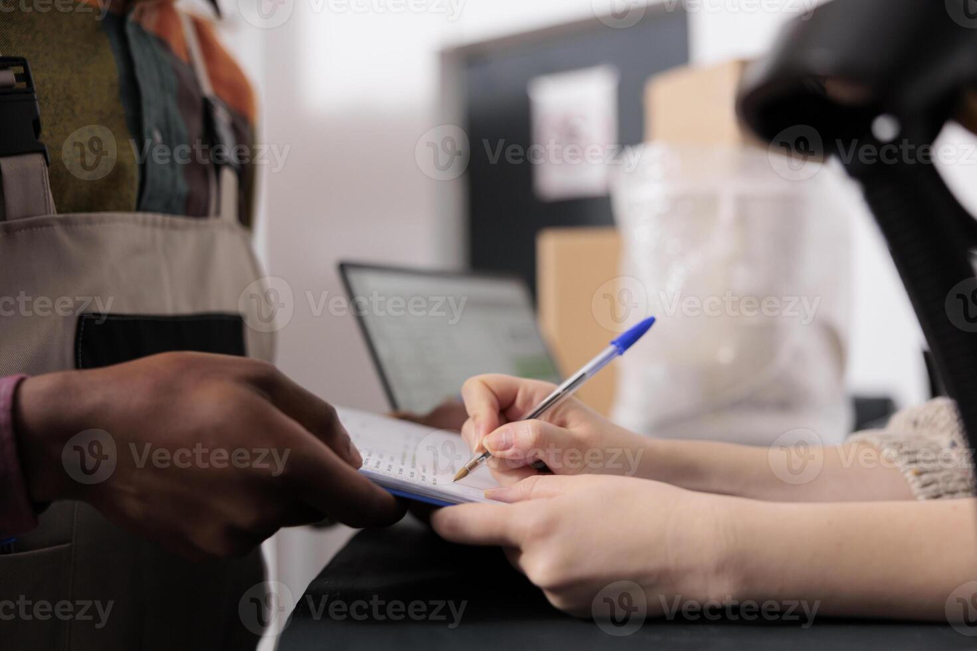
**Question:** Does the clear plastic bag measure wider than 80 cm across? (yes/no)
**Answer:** No.

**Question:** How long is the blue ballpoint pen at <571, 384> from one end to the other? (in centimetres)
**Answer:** 16.2

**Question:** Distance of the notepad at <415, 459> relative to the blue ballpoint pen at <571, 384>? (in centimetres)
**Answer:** 10.6

